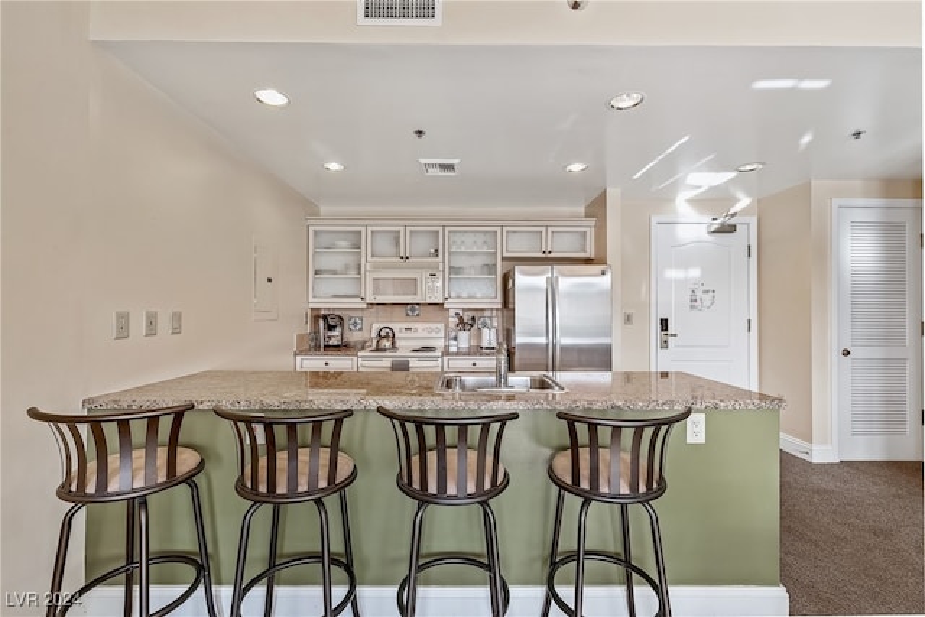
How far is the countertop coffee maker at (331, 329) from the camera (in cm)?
432.8
